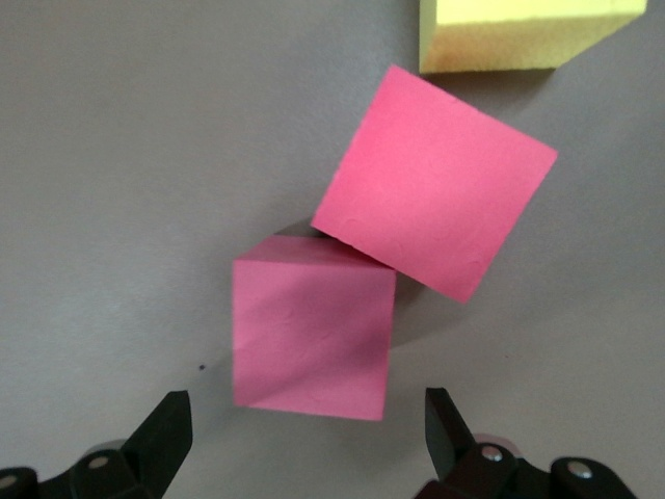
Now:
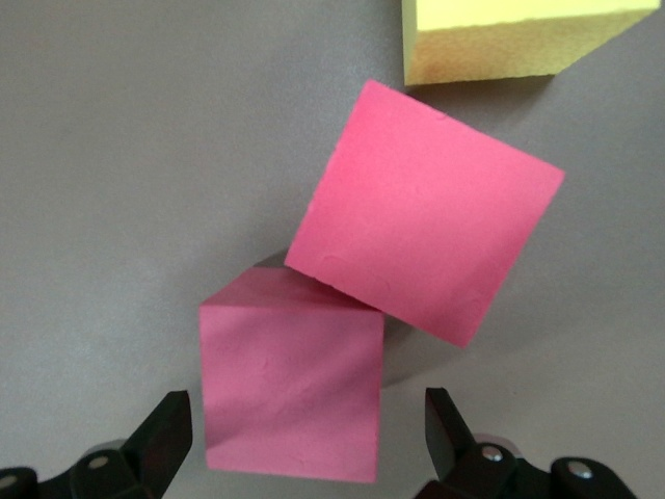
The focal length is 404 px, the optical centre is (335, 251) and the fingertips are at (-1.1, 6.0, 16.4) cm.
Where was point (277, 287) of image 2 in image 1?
[300, 250]
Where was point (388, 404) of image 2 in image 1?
[395, 362]
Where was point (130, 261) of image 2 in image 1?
[160, 226]
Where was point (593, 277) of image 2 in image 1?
[581, 253]
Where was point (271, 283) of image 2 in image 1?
[294, 246]
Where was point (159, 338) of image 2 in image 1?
[184, 298]
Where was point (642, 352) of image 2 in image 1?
[622, 323]
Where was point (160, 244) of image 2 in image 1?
[188, 212]
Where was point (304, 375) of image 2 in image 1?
[324, 323]
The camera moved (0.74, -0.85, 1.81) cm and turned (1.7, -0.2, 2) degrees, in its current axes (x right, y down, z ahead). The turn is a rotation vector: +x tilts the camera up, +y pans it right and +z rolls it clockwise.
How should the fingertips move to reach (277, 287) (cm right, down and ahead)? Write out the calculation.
In image 1: (300, 250)
Lens distortion: small
Corrected for the turn = (300, 250) rotated by (-1.7, 0.2, -2) degrees = (302, 263)
Parallax in x = 302 - 277 = 25 px
Pixels from centre = 302 - 335 = -33 px
Depth = (focal length * move right - pixels from centre * move ahead) / parallax = (404 * 0.74 - (-33) * 1.81) / 25 = (298.96 - (-59.73)) / 25 = 358.69 / 25 = 14.3 cm
Right of the camera = (x - centre x) * depth / focal length = (277 - 335) * 14.3 / 404 = -2.1 cm
Down from the camera = (y - centre y) * depth / focal length = (287 - 251) * 14.3 / 404 = 1.3 cm
Offset = (right, down, depth) - fingertips = (-2.1, 1.3, 14.3) - (-1.1, 6.0, 16.4) = (-1.0, -4.7, -2.1) cm
Between the fingers? no
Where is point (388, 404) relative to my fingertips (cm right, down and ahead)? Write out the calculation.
In image 1: (395, 362)
Lens distortion: small
Corrected for the turn = (395, 362) rotated by (-1.7, 0.2, -2) degrees = (401, 373)
Parallax in y = 373 - 404 = -31 px
Pixels from centre = 373 - 251 = 122 px
Depth = (focal length * move down - pixels from centre * move ahead) / parallax = (404 * (-0.85) - 122 * 1.81) / (-31) = (-343.4 - 220.82) / (-31) = -564.22 / (-31) = 18.2 cm
Right of the camera = (x - centre x) * depth / focal length = (388 - 335) * 18.2 / 404 = 2.4 cm
Down from the camera = (y - centre y) * depth / focal length = (404 - 251) * 18.2 / 404 = 6.9 cm
Offset = (right, down, depth) - fingertips = (2.4, 6.9, 18.2) - (-1.1, 6.0, 16.4) = (3.5, 0.9, 1.8) cm
Between the fingers? no
